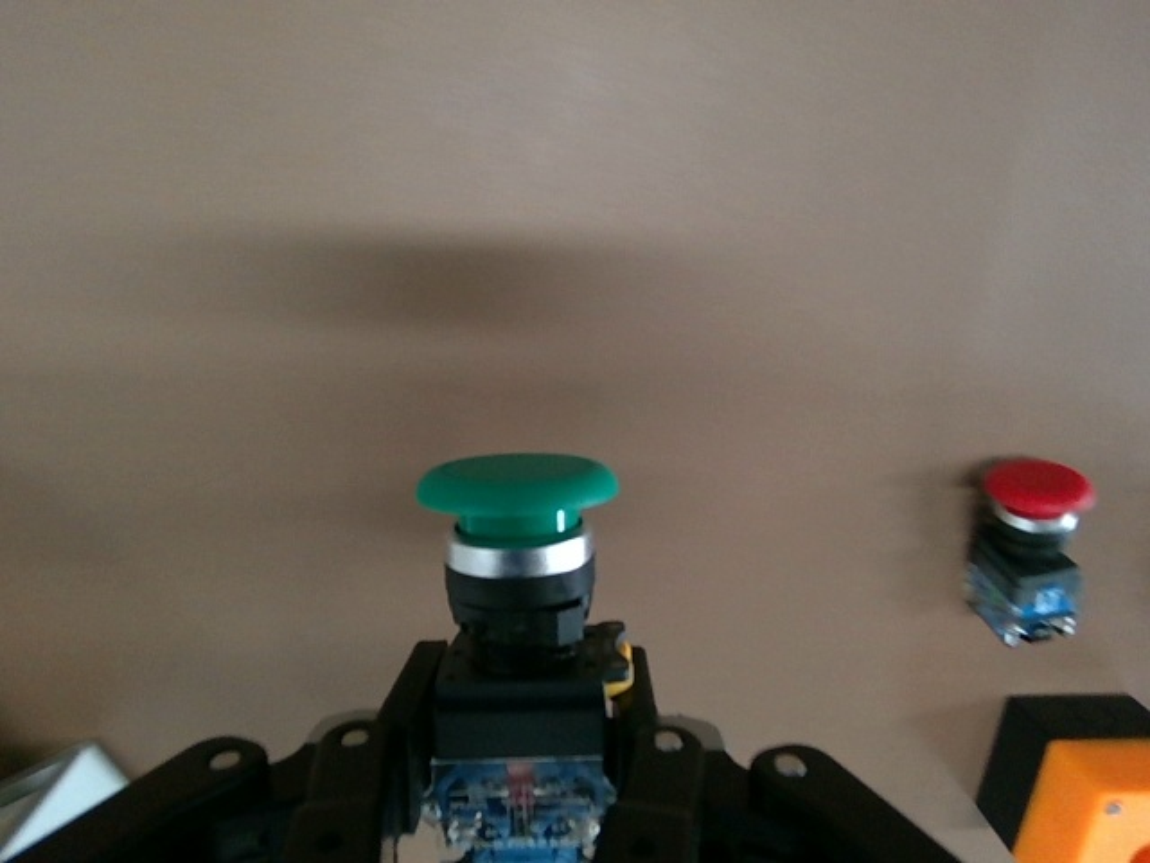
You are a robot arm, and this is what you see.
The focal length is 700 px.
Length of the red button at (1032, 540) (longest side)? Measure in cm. about 8.5 cm
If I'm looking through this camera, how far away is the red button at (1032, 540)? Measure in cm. about 29.2 cm
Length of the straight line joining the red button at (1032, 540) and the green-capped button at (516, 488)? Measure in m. about 0.257 m
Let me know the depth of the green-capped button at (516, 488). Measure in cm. about 14.0 cm
